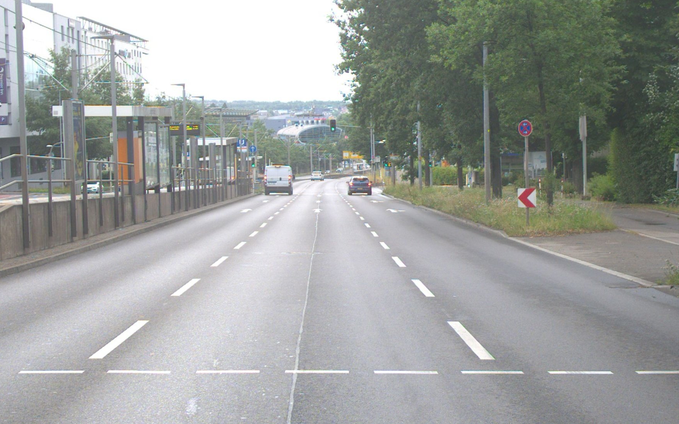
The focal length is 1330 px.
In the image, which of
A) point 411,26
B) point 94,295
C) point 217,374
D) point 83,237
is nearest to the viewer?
point 217,374

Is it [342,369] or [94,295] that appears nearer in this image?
[342,369]

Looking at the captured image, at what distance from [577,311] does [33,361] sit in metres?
7.03

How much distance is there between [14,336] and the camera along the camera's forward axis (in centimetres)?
1304

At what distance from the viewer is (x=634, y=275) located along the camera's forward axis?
20872 millimetres

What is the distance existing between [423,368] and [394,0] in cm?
3405

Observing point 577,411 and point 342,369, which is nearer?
point 577,411

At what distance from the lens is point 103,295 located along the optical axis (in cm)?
1734

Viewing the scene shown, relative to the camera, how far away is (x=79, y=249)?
2639 cm

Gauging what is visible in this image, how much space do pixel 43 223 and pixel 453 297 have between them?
10.6 meters

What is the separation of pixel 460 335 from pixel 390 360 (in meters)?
1.90

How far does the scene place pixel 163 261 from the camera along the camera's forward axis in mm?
24137

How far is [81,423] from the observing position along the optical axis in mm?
8415

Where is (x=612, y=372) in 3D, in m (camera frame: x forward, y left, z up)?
(10.76, -2.21, -1.29)

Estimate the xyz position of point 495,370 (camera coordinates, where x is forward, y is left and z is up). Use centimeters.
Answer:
(1091, -128, -130)

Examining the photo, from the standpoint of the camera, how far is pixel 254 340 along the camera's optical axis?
1262cm

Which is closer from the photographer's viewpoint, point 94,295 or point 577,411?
point 577,411

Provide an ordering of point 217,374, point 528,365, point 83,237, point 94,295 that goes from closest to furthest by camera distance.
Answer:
point 217,374 → point 528,365 → point 94,295 → point 83,237

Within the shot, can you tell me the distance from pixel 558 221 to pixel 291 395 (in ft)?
86.2

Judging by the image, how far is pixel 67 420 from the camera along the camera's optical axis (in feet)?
27.9

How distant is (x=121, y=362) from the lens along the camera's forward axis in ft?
36.7

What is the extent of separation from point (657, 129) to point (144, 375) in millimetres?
40526

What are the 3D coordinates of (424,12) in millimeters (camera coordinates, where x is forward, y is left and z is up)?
(46831, -3012, 7003)
